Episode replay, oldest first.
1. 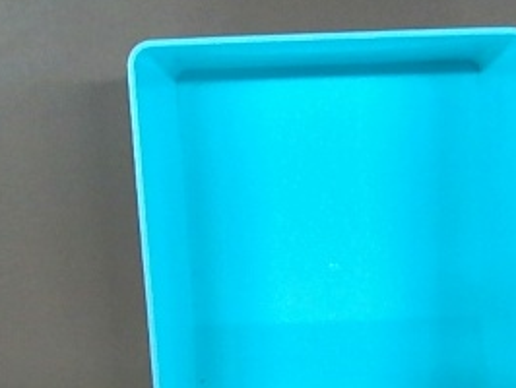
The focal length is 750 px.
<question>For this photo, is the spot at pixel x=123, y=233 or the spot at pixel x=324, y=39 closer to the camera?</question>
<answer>spot at pixel x=324, y=39</answer>
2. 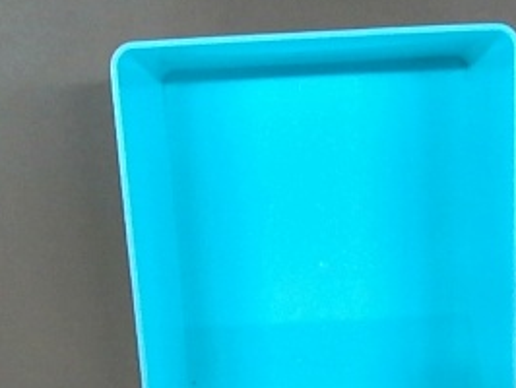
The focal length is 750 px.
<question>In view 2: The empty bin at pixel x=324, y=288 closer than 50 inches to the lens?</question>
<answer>Yes</answer>
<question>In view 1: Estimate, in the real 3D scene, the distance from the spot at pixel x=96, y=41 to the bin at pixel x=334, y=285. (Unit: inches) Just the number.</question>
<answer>9.7</answer>
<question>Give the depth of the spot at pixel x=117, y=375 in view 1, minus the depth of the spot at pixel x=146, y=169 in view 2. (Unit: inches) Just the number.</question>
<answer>3.2</answer>
